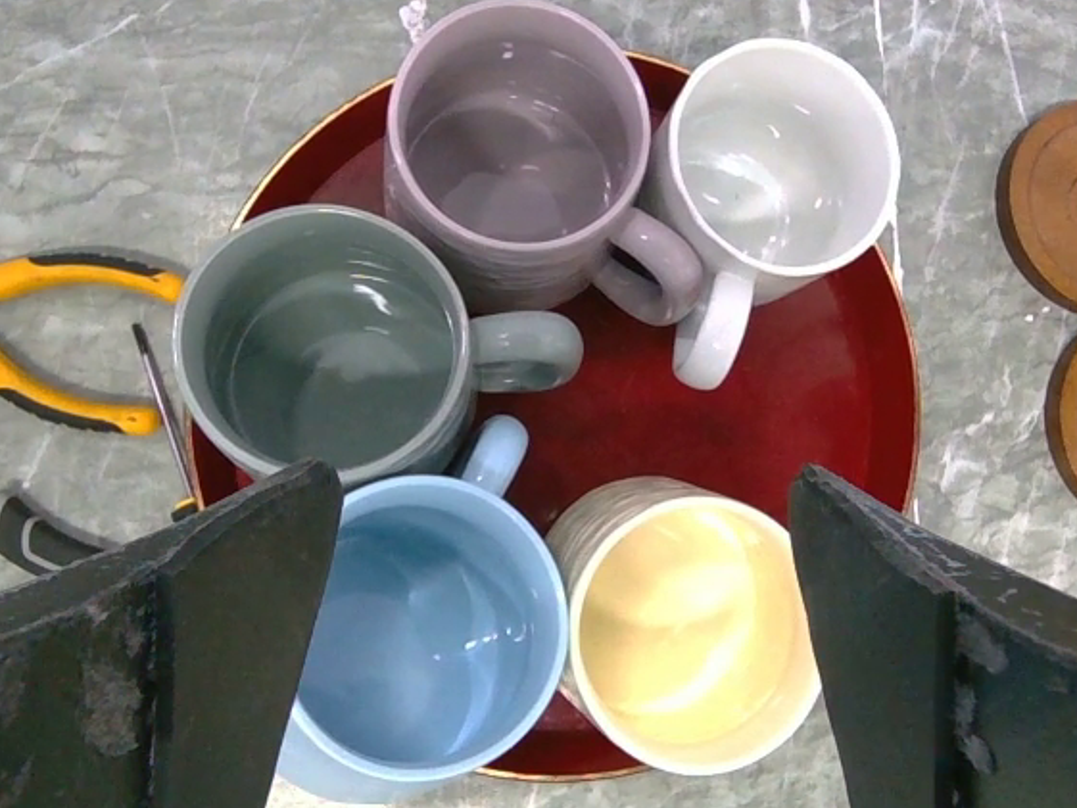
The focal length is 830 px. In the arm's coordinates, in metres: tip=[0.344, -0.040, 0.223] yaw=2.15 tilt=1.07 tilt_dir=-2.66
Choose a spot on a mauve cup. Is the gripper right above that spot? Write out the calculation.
Mauve cup: at (519, 119)
Spot straight below the gripper: (504, 495)
Gap right in the picture: about 0.005 m
Gap up in the picture: about 0.161 m
Picture right, in the arm's axes = (cos(yaw), sin(yaw)) = (cos(2.15), sin(2.15)) = (-0.547, 0.837)
Picture up, in the arm's axes = (-sin(yaw), cos(yaw)) = (-0.837, -0.547)
Move = gap right * picture right + gap up * picture up = 0.005 * (-0.547, 0.837) + 0.161 * (-0.837, -0.547) = (-0.137, -0.084) m
Target = tip + move = (0.344, -0.040) + (-0.137, -0.084) = (0.207, -0.124) m
Distance to move = sqrt((-0.137)^2 + (-0.084)^2) = 0.161 m
Lined up (within 0.02 m)? 0.161 >= 0.02, so no
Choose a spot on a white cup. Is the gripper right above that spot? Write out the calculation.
White cup: at (772, 173)
Spot straight below the gripper: (504, 495)
Gap right in the picture: about 0.117 m
Gap up in the picture: about 0.144 m
Picture right, in the arm's axes = (cos(yaw), sin(yaw)) = (cos(2.15), sin(2.15)) = (-0.547, 0.837)
Picture up, in the arm's axes = (-sin(yaw), cos(yaw)) = (-0.837, -0.547)
Move = gap right * picture right + gap up * picture up = 0.117 * (-0.547, 0.837) + 0.144 * (-0.837, -0.547) = (-0.185, 0.019) m
Target = tip + move = (0.344, -0.040) + (-0.185, 0.019) = (0.159, -0.021) m
Distance to move = sqrt((-0.185)^2 + 0.019^2) = 0.186 m
Lined up (within 0.02 m)? 0.186 >= 0.02, so no
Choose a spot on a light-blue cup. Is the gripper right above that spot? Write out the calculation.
Light-blue cup: at (440, 632)
Spot straight below the gripper: (504, 495)
Gap right in the picture: about -0.019 m
Gap up in the picture: about -0.052 m
Picture right, in the arm's axes = (cos(yaw), sin(yaw)) = (cos(2.15), sin(2.15)) = (-0.547, 0.837)
Picture up, in the arm's axes = (-sin(yaw), cos(yaw)) = (-0.837, -0.547)
Move = gap right * picture right + gap up * picture up = -0.019 * (-0.547, 0.837) + (-0.052) * (-0.837, -0.547) = (0.054, 0.013) m
Target = tip + move = (0.344, -0.040) + (0.054, 0.013) = (0.398, -0.027) m
Distance to move = sqrt(0.054^2 + 0.013^2) = 0.056 m
Lined up (within 0.02 m)? 0.056 >= 0.02, so no
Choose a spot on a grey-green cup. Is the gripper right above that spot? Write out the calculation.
Grey-green cup: at (338, 356)
Spot straight below the gripper: (504, 495)
Gap right in the picture: about -0.064 m
Gap up in the picture: about 0.057 m
Picture right, in the arm's axes = (cos(yaw), sin(yaw)) = (cos(2.15), sin(2.15)) = (-0.547, 0.837)
Picture up, in the arm's axes = (-sin(yaw), cos(yaw)) = (-0.837, -0.547)
Move = gap right * picture right + gap up * picture up = -0.064 * (-0.547, 0.837) + 0.057 * (-0.837, -0.547) = (-0.013, -0.085) m
Target = tip + move = (0.344, -0.040) + (-0.013, -0.085) = (0.331, -0.125) m
Distance to move = sqrt((-0.013)^2 + (-0.085)^2) = 0.086 m
Lined up (within 0.02 m)? 0.086 >= 0.02, so no
